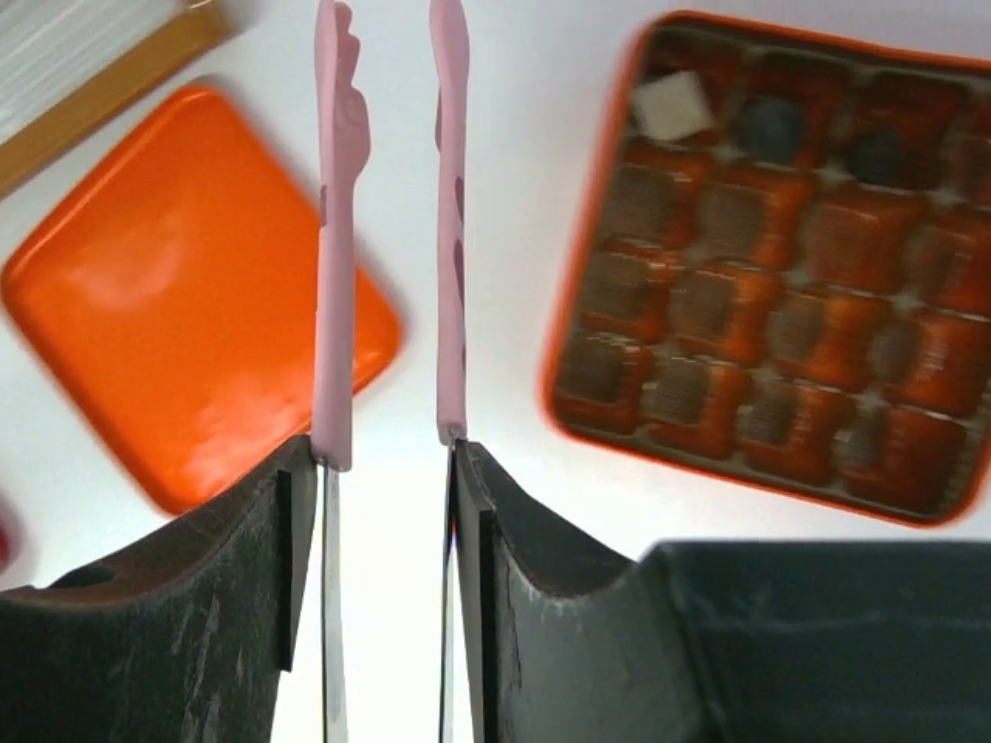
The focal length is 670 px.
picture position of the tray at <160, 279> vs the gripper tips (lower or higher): higher
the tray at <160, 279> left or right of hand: left
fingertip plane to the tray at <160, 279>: 7.9 inches
